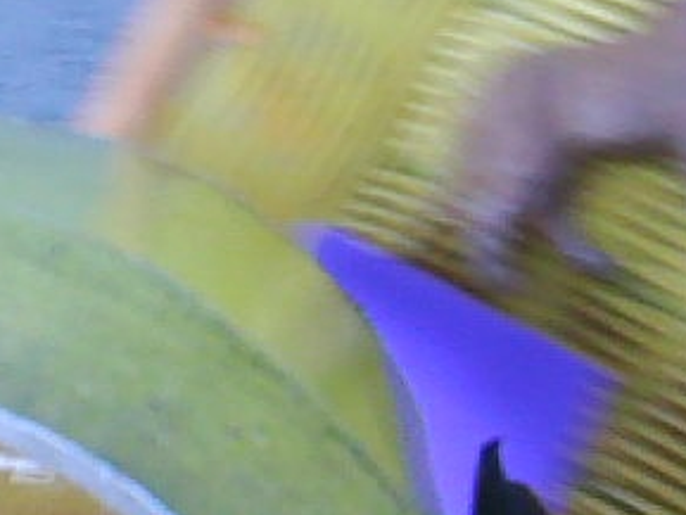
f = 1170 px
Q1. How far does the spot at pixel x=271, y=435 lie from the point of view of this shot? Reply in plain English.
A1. It's roughly 8.5 centimetres from the lens.

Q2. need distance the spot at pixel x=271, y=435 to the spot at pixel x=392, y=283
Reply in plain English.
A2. About 13.2 centimetres.

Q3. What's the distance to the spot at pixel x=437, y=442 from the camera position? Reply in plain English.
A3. The camera is 21.3 centimetres from the spot at pixel x=437, y=442.

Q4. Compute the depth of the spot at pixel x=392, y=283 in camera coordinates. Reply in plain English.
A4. Its depth is about 21.7 centimetres.

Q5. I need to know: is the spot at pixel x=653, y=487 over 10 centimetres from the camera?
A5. yes

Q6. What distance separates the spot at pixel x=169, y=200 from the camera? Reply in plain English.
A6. 10.5 centimetres or so.

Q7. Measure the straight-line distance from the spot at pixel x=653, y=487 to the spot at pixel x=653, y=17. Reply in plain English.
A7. About 11.0 centimetres apart.

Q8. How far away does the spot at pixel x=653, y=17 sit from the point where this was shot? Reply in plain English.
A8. It's about 27.2 centimetres away.

